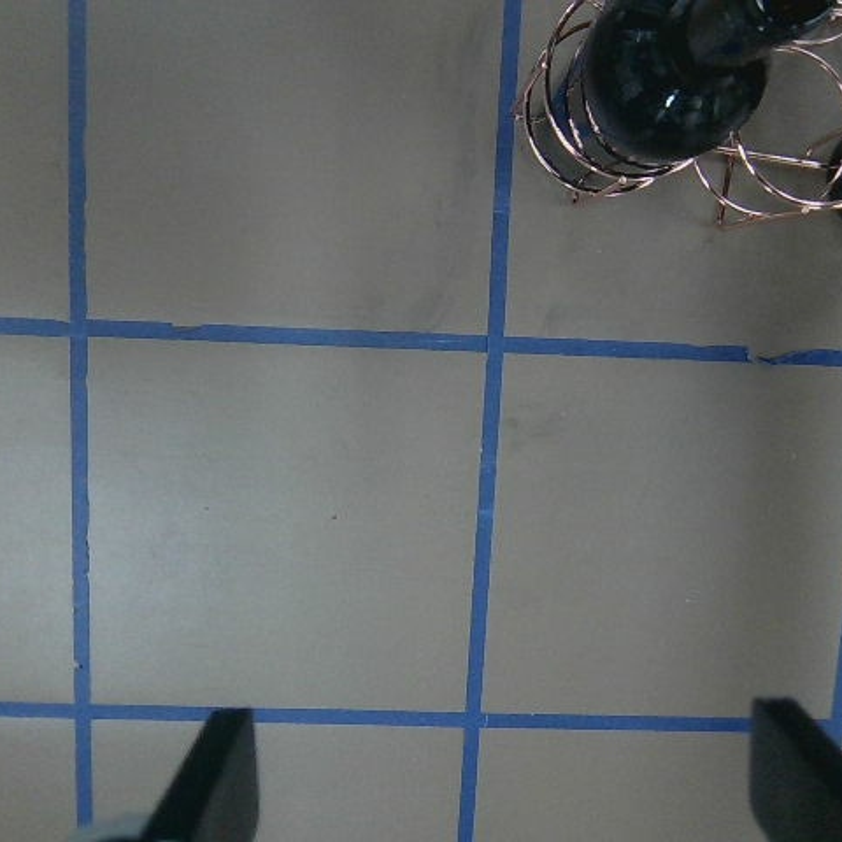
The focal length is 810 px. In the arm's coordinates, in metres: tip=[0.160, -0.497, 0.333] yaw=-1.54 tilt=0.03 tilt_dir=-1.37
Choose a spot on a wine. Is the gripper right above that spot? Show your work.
Wine: at (669, 74)
Going straight down, the gripper lands at: (442, 469)
Offset right in the image ~ 0.079 m
Offset up in the image ~ 0.171 m
Image right, in the arm's axes = (cos(yaw), sin(yaw)) = (cos(-1.54), sin(-1.54)) = (0.031, -1.000)
Image up, in the arm's axes = (-sin(yaw), cos(yaw)) = (1.000, 0.031)
Move = offset right * image right + offset up * image up = 0.079 * (0.031, -1.000) + 0.171 * (1.000, 0.031) = (0.173, -0.074) m
New position = tip + move = (0.160, -0.497) + (0.173, -0.074) = (0.333, -0.571) m
Length of the move = sqrt(0.173**2 + (-0.074)**2) = 0.188 m
Lined up (within 0.02 m)? 0.188 >= 0.02, so no
